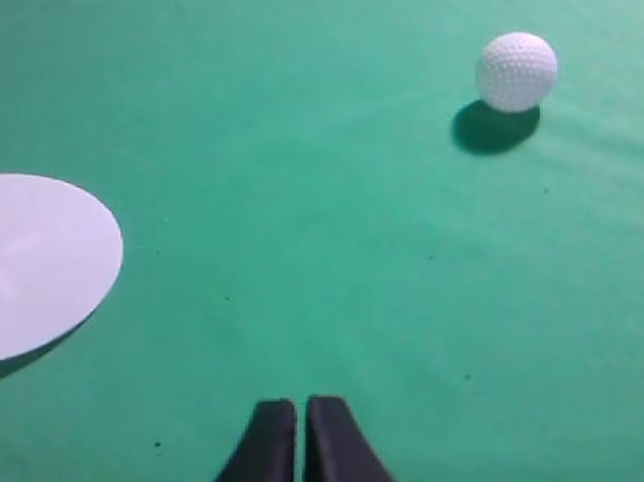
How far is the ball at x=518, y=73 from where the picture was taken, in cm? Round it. 37 cm
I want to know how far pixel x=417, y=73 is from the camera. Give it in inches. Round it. 17 in
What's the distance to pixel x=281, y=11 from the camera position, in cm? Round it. 49 cm
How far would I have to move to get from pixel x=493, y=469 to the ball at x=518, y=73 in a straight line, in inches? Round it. 8 in
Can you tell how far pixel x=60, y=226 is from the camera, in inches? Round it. 14 in
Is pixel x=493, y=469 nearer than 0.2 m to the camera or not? No
